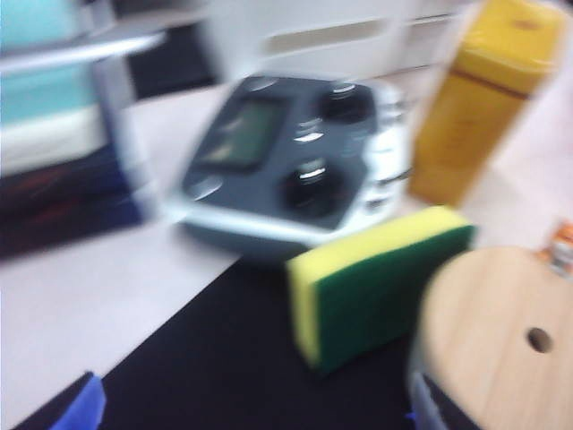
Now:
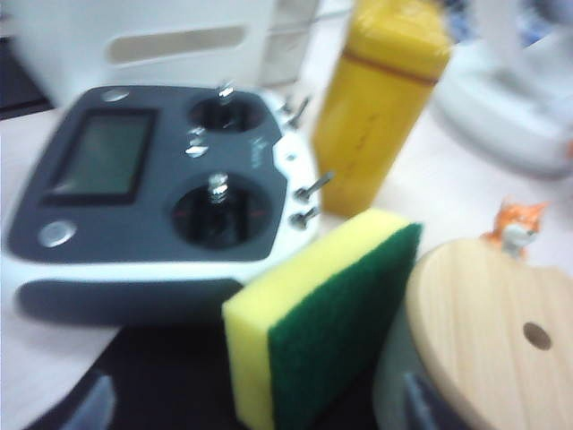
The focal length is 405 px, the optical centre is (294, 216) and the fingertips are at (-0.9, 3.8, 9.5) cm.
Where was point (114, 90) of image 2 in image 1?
[264, 78]
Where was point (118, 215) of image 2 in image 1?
[244, 181]
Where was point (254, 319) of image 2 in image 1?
[306, 275]
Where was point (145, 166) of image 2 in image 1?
[271, 145]
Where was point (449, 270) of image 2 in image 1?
[477, 271]
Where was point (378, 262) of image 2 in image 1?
[426, 251]
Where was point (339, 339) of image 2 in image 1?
[379, 304]
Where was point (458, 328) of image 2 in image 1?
[462, 316]
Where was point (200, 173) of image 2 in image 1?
[308, 156]
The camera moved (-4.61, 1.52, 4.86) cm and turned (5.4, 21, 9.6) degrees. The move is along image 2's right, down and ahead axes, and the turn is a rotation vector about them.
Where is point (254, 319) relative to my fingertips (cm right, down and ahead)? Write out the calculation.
Match in image 1: (306, 275)
Lens distortion: small
Without the rotation = (306, 275) rotated by (-5.4, -21, -9.6) degrees = (166, 329)
Shift in x = 166 - 254 = -88 px
Pixels from centre = 166 - 294 = -128 px
Depth = (focal length * move right - pixels from centre * move ahead) / shift = (405 * (-4.61) - (-128) * 4.86) / (-88) = (-1867.05 - (-622.08)) / (-88) = -1244.97 / (-88) = 14.1 cm
Right of the camera = (x - centre x) * depth / focal length = (254 - 294) * 14.1 / 405 = -1.4 cm
Down from the camera = (y - centre y) * depth / focal length = (319 - 216) * 14.1 / 405 = 3.6 cm
From the fingertips = (right, down, depth) - fingertips = (-1.4, 3.6, 14.1) - (-0.9, 3.8, 9.5) = (-0.5, -0.2, 4.6) cm
Between the fingers? no
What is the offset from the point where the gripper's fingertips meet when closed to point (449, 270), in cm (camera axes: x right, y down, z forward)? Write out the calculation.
Match in image 1: (477, 271)
Lens distortion: small
Without the rotation = (477, 271) rotated by (-5.4, -21, -9.6) degrees = (328, 287)
Shift in x = 328 - 449 = -121 px
Pixels from centre = 328 - 294 = 34 px
Depth = (focal length * move right - pixels from centre * move ahead) / shift = (405 * (-4.61) - 34 * 4.86) / (-121) = (-1867.05 - 165.24) / (-121) = -2032.29 / (-121) = 16.8 cm
Right of the camera = (x - centre x) * depth / focal length = (449 - 294) * 16.8 / 405 = 6.4 cm
Down from the camera = (y - centre y) * depth / focal length = (270 - 216) * 16.8 / 405 = 2.2 cm
From the fingertips = (right, down, depth) - fingertips = (6.4, 2.2, 16.8) - (-0.9, 3.8, 9.5) = (7.3, -1.6, 7.3) cm
Between the fingers? no
